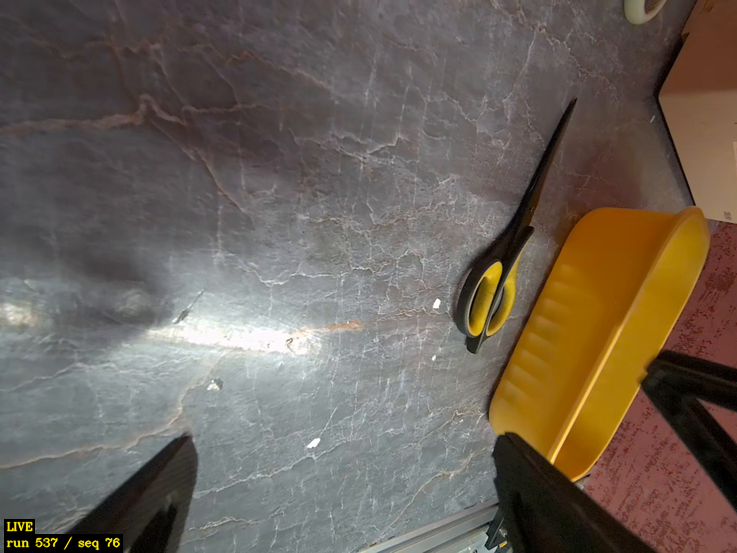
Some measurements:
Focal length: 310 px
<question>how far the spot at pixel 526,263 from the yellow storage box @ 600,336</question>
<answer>roughly 70 millimetres</answer>
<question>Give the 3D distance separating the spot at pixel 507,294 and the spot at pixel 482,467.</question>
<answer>It's about 216 millimetres.</answer>
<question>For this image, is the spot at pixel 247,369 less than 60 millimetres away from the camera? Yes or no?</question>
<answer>No</answer>
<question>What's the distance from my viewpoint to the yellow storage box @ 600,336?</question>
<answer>The depth is 245 millimetres.</answer>
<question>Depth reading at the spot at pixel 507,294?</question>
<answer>About 255 millimetres from the camera.</answer>
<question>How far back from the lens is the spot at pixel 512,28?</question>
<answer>176 millimetres from the camera.</answer>
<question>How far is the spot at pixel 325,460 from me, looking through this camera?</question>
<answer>Looks like 203 millimetres.</answer>
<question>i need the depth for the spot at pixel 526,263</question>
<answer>The camera is 267 millimetres from the spot at pixel 526,263.</answer>
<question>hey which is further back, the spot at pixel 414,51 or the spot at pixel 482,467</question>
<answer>Looks like the spot at pixel 482,467.</answer>
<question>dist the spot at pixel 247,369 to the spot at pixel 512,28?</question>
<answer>The distance is about 220 millimetres.</answer>
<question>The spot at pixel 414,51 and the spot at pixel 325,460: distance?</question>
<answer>The distance is about 223 millimetres.</answer>
